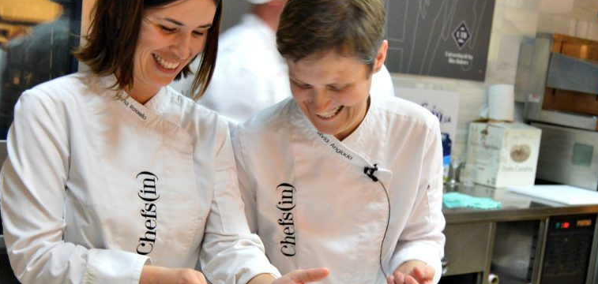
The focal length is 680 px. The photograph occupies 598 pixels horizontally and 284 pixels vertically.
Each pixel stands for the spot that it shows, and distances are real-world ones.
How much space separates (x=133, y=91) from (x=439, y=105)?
2842 millimetres

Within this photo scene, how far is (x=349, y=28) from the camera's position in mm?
1481

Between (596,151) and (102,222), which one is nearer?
(102,222)

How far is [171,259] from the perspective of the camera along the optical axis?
149 centimetres

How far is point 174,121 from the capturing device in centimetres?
152

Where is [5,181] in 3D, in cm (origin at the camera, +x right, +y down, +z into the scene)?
(-58, 8, 133)

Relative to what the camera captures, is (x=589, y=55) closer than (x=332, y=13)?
No

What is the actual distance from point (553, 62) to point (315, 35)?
3.28 metres

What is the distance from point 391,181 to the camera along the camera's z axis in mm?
1731

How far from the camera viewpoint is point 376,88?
222 cm

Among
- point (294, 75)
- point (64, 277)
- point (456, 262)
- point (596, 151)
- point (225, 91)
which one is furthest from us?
point (596, 151)

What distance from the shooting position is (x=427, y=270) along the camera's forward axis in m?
1.55

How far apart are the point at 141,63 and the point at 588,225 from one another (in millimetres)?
3169

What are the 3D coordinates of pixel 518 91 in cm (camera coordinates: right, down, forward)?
(145, -34, 453)

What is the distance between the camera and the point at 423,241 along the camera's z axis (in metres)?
1.75

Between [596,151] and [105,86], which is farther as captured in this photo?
[596,151]

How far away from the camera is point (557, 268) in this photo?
3764 mm

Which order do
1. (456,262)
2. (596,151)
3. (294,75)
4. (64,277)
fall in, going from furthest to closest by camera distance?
1. (596,151)
2. (456,262)
3. (294,75)
4. (64,277)

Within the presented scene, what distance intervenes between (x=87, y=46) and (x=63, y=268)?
1.57 feet

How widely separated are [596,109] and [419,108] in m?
3.44

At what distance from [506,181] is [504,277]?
0.64m

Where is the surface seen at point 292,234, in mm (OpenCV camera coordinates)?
(-16, 232, 1688)

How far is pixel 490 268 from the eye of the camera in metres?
3.52
